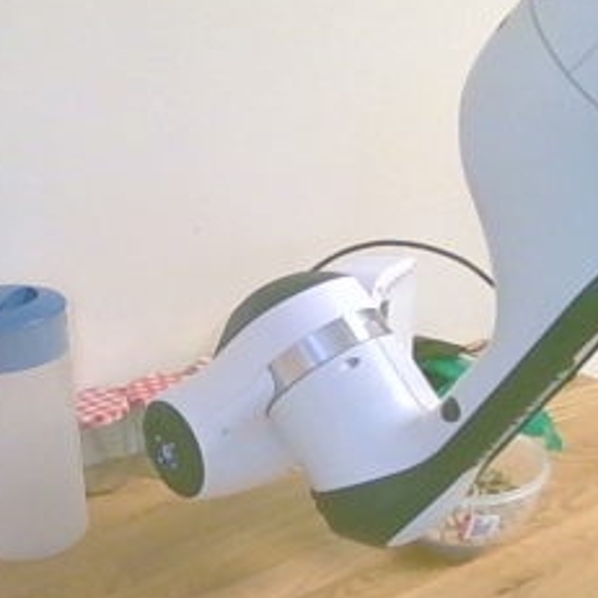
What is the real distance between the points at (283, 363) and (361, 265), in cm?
18.8
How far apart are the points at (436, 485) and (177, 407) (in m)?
0.171
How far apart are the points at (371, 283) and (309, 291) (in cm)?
14.2
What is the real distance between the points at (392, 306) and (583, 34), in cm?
36.6
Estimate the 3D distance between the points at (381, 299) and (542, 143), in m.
0.314
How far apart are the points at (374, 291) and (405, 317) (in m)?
0.061
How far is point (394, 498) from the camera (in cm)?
58.9
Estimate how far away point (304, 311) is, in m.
0.621
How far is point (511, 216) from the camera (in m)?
0.480
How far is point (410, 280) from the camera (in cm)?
78.7
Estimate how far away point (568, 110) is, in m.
0.438
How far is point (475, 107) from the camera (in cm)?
47.8
